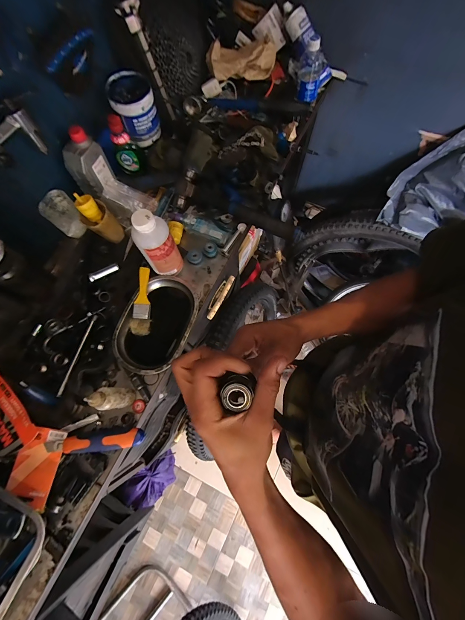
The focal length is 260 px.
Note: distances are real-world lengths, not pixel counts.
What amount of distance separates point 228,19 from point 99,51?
0.44 m

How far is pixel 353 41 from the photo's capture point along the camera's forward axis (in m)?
0.72

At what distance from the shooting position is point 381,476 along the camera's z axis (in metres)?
0.24

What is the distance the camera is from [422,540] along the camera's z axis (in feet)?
0.59

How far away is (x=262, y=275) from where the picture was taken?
1.13 m

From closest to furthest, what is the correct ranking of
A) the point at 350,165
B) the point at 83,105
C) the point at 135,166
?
the point at 83,105
the point at 135,166
the point at 350,165

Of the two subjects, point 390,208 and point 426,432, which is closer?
point 426,432

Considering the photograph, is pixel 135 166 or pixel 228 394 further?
pixel 135 166

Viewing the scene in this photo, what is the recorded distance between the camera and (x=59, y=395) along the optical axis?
538mm

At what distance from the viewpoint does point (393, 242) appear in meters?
1.02

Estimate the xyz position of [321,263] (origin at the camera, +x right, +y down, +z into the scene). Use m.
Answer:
(0.514, -0.271, 1.531)

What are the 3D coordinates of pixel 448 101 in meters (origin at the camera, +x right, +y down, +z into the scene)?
(0.601, -0.580, 0.733)

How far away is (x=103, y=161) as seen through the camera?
623 millimetres

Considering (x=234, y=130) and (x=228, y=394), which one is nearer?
(x=228, y=394)

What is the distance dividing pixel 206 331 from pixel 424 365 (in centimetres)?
64.4

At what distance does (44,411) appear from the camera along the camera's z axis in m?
0.52

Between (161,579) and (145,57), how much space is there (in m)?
1.81

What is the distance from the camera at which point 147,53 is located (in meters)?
0.59

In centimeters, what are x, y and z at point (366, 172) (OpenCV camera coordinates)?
(53.6, -54.8, 105.2)

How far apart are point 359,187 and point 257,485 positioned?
4.088ft

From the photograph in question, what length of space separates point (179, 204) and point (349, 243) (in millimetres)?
792

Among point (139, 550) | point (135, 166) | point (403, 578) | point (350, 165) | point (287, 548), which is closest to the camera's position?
point (403, 578)

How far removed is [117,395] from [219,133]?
0.70m
